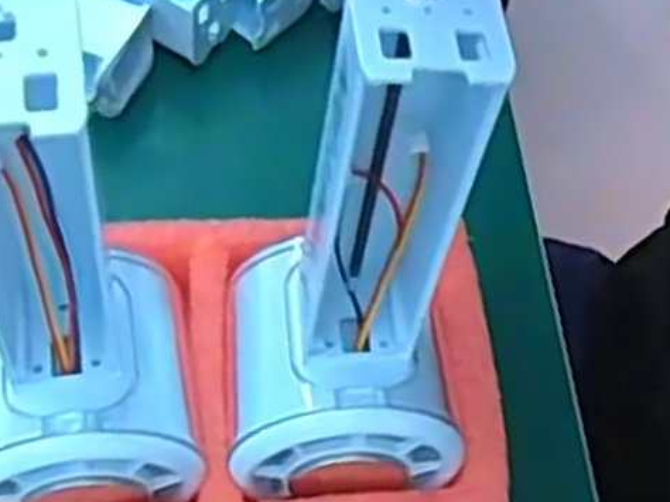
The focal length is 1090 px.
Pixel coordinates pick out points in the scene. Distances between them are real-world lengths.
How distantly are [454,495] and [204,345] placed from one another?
0.074m

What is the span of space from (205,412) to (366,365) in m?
0.046

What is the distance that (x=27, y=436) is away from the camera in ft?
0.766

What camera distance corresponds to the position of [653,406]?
39.5 centimetres

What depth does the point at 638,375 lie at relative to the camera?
414mm

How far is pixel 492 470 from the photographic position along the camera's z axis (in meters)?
0.267

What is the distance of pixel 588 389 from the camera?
428 mm

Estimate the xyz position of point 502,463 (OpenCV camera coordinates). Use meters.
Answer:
(0.041, 0.052, 0.268)

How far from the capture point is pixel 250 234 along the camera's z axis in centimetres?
29.7

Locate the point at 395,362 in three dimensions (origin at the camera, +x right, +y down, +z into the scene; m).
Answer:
(0.014, 0.026, 0.251)

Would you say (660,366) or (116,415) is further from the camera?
(660,366)

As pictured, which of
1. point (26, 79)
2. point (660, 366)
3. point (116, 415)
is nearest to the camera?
point (26, 79)

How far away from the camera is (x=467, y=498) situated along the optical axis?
0.263 meters

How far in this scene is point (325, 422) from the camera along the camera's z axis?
244mm

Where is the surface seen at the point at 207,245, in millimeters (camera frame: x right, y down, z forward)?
(-35, -2, 295)

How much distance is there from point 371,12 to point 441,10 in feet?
0.039

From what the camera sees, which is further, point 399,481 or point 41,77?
point 399,481

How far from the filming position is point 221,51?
1.280ft

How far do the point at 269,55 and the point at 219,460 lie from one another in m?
0.178

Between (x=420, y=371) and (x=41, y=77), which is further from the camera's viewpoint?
(x=420, y=371)

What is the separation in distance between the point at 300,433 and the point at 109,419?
4.3 cm

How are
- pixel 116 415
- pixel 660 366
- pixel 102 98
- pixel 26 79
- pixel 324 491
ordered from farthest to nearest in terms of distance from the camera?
1. pixel 660 366
2. pixel 102 98
3. pixel 324 491
4. pixel 116 415
5. pixel 26 79

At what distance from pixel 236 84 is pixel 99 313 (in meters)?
0.160
